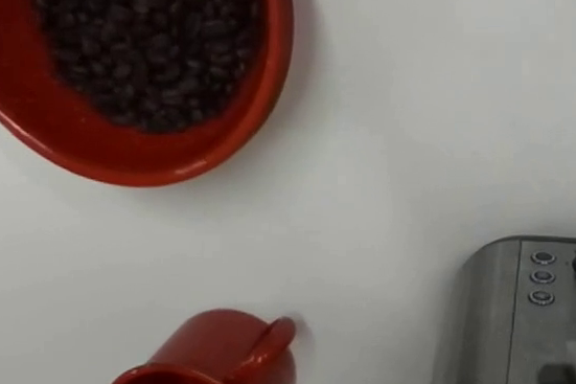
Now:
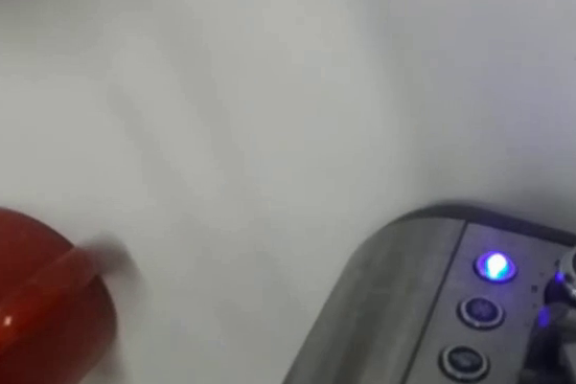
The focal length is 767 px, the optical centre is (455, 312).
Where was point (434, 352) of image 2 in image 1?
[525, 297]
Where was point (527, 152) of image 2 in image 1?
[543, 203]
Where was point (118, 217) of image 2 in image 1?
[300, 297]
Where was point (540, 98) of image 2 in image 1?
[546, 172]
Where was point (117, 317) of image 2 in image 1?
[296, 370]
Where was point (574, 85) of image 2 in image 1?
[562, 161]
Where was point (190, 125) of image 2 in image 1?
[346, 229]
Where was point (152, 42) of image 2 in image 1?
[323, 186]
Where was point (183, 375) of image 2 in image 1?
out of view
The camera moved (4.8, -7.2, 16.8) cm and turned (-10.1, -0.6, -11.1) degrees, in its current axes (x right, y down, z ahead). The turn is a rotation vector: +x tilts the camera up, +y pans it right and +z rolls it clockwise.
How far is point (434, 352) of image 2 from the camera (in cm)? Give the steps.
Match in image 1: (525, 297)
Lens distortion: small
Without the rotation = (525, 297) rotated by (10.1, 0.6, 11.1) degrees = (549, 176)
Parallax in y = 176 - 352 = -176 px
Pixels from centre = 176 - 312 = -136 px
Depth = (focal length * move down - pixels from centre * move ahead) / parallax = (767 * (-7.2) - (-136) * 16.8) / (-176) = (-5522.4 - (-2284.8)) / (-176) = -3237.6 / (-176) = 18.4 cm
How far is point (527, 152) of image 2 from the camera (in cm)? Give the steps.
Match in image 1: (543, 203)
Lens distortion: small
Without the rotation = (543, 203) rotated by (10.1, 0.6, 11.1) degrees = (588, 82)
Parallax in y = 82 - 152 = -70 px
Pixels from centre = 82 - 312 = -230 px
Depth = (focal length * move down - pixels from centre * move ahead) / parallax = (767 * (-7.2) - (-230) * 16.8) / (-70) = (-5522.4 - (-3864)) / (-70) = -1658.4 / (-70) = 23.7 cm
